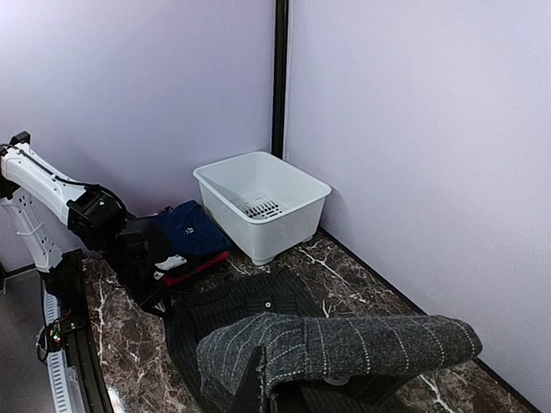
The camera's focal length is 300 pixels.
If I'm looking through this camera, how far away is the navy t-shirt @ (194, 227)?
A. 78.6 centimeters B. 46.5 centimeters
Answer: A.
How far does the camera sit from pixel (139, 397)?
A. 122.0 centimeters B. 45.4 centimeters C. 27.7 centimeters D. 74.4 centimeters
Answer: B.
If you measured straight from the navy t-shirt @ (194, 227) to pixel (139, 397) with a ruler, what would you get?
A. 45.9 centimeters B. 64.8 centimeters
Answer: A.
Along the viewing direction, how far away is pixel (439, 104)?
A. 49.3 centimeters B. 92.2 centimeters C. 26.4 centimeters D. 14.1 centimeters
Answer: A.
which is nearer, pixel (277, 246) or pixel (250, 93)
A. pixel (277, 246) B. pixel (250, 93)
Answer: A.
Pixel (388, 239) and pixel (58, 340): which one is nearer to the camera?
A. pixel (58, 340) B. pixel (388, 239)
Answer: A.
